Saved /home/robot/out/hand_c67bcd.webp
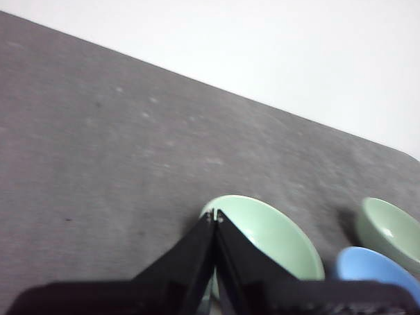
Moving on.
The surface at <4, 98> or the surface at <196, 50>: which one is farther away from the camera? the surface at <196, 50>
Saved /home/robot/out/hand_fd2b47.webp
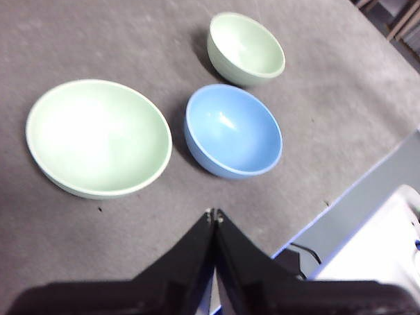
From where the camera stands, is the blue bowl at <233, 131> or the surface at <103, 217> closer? the surface at <103, 217>
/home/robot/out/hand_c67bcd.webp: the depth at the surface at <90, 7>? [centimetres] 66 centimetres
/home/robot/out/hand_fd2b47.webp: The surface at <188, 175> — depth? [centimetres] 41 centimetres
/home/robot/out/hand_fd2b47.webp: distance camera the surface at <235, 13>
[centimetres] 65 centimetres
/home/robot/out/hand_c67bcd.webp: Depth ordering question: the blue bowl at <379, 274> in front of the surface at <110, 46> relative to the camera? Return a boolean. true
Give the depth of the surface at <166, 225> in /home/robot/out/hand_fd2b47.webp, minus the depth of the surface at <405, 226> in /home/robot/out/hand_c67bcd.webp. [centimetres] -19 centimetres
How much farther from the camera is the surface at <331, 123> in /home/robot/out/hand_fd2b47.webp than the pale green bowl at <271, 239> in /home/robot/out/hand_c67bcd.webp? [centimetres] 21 centimetres
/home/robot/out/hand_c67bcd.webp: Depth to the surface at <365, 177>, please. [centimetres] 76 centimetres
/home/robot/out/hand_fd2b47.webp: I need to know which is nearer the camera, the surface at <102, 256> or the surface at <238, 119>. the surface at <102, 256>
